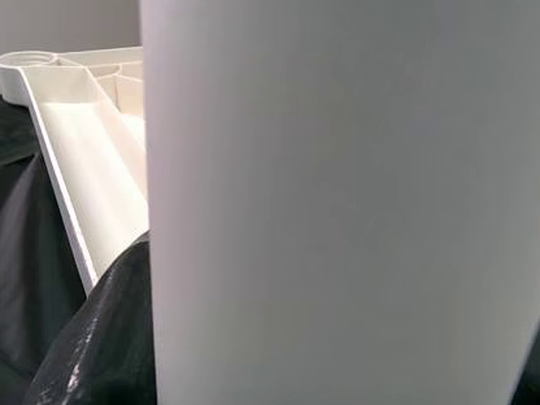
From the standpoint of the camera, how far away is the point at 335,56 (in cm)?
4.4

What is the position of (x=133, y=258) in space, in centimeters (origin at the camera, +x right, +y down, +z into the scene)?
(-1.9, 0.8, 7.1)

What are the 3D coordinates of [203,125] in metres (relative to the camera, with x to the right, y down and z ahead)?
(-0.006, -0.007, 0.050)

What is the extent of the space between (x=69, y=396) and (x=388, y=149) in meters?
0.042

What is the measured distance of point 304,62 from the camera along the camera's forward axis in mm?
45

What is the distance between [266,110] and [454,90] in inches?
0.65

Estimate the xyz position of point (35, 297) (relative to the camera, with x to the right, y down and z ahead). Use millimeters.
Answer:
(-111, 45, 244)

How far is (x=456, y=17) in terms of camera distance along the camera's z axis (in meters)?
0.043

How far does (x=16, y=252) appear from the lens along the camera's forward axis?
274 millimetres

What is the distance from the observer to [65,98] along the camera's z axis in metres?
0.431

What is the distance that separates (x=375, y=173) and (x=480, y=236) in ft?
0.044

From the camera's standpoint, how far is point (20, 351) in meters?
0.213

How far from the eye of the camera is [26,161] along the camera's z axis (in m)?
0.367

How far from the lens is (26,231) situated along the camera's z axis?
292 mm

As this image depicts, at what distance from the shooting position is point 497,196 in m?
0.051
